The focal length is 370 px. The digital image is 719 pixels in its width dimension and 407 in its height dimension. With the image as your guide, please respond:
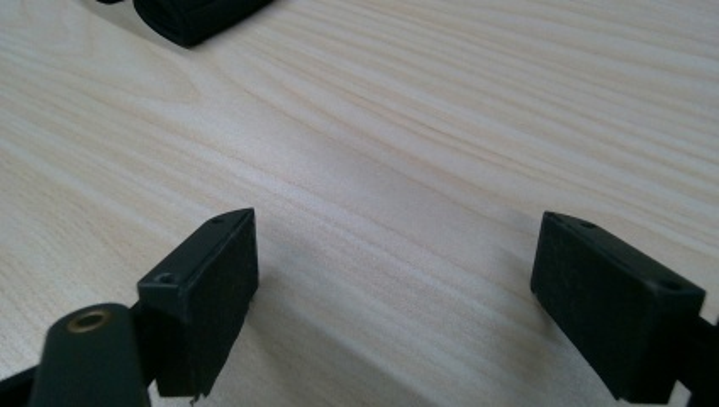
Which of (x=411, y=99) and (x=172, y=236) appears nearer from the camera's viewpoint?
(x=172, y=236)

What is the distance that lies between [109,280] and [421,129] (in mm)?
109

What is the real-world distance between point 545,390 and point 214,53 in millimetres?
163

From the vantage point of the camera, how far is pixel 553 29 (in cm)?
15.6

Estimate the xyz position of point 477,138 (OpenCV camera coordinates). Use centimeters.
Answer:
(4.2, -2.3, 12.9)

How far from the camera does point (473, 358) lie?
95 mm

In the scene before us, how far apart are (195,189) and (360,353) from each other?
7.3 cm

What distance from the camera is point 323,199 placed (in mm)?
118

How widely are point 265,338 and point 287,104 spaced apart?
0.08 metres

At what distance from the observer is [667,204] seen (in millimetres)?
116

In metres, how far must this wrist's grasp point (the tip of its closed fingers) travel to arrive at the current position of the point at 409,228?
0.007

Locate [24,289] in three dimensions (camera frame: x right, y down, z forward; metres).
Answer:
(-0.094, 0.024, 0.103)

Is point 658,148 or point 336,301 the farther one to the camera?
point 658,148

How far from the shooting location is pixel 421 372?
0.09 meters

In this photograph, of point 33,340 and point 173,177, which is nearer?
point 33,340

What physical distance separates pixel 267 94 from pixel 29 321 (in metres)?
0.10

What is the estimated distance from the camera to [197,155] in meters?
0.13

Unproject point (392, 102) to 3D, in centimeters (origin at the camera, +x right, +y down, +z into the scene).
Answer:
(1.3, -3.7, 13.7)

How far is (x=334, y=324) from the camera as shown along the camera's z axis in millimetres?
100

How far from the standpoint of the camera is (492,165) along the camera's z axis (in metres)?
0.12

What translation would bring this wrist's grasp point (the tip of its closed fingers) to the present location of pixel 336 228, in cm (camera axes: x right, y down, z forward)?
(-1.6, 0.1, 0.1)

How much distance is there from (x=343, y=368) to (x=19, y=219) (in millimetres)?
110

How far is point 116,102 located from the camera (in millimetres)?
138

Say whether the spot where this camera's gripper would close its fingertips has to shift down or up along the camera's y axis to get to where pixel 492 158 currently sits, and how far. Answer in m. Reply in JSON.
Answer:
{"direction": "up", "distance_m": 0.022}

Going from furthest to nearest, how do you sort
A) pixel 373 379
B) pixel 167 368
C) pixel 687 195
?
pixel 687 195 → pixel 373 379 → pixel 167 368

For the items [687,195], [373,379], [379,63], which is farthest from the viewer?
[379,63]

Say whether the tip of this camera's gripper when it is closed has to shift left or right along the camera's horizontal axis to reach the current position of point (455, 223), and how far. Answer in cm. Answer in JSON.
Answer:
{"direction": "right", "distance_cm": 2.1}
